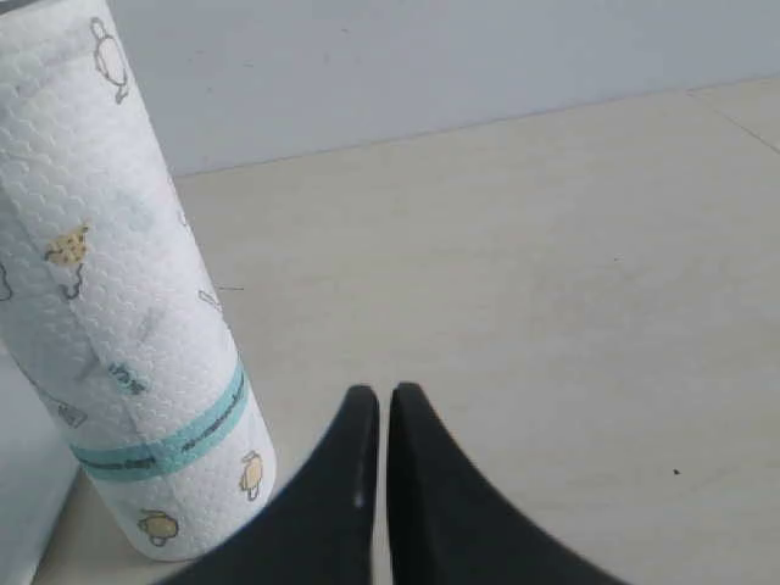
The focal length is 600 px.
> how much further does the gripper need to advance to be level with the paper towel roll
Looks like 102 millimeters.
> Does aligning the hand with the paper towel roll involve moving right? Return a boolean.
False
